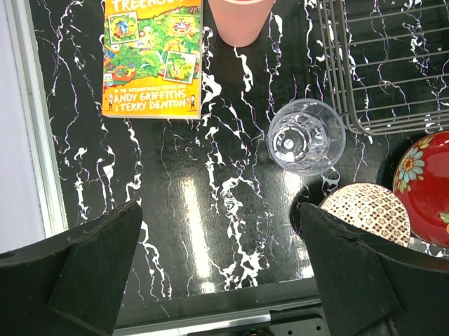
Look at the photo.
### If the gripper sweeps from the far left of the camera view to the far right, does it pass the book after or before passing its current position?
before

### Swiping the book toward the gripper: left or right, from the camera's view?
right

